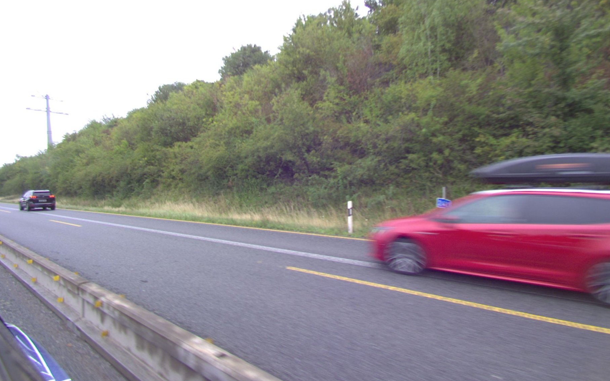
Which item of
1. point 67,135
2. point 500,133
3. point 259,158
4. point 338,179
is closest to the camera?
point 500,133

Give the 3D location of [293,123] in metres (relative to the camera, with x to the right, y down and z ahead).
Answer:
(-0.54, -3.09, 15.84)

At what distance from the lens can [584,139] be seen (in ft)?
30.8

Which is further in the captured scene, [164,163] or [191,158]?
[164,163]

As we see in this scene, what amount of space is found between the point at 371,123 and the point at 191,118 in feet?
60.4

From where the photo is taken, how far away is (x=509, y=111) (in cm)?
1093

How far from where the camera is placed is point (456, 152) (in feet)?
38.4

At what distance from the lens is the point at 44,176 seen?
45.9 m

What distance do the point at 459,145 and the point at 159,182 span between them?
2145cm

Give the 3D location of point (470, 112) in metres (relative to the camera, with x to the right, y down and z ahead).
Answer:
(5.62, -2.57, 11.33)

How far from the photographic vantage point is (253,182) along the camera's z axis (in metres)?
18.0

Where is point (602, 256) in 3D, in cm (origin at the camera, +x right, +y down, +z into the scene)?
(350, 76, 397)

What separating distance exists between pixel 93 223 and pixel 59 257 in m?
9.43

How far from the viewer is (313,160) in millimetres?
15345

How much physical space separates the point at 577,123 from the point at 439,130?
13.4 ft

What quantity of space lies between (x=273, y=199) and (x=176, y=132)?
1489 centimetres

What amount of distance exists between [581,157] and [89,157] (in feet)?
155

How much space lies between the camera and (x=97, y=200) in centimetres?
3331

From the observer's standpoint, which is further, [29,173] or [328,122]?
[29,173]

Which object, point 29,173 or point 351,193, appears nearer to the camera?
point 351,193

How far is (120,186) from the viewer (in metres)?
29.6

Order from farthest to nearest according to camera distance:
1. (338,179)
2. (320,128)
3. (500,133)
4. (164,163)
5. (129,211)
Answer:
(164,163) > (129,211) > (320,128) > (338,179) > (500,133)

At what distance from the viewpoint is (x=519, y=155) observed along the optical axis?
34.2 ft
